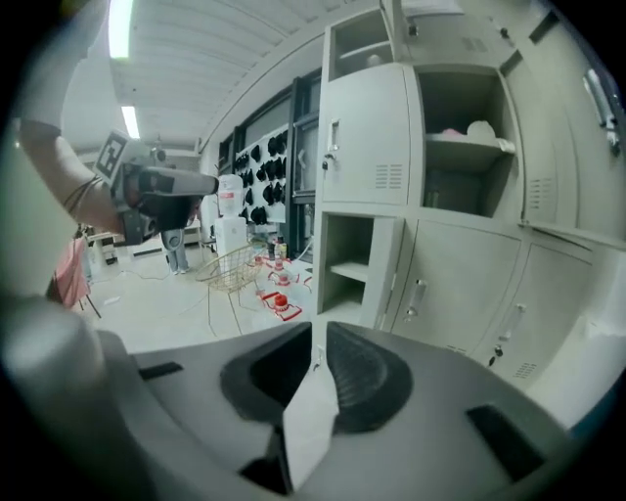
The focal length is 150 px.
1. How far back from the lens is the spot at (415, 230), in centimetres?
32.4 cm
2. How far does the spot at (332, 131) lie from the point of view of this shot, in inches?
15.7 in
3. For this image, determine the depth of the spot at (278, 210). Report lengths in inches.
73.3 in
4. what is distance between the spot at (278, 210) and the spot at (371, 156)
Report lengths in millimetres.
1671 mm
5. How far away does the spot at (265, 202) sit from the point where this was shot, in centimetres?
199.7 cm
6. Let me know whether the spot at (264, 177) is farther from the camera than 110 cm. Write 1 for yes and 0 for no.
1
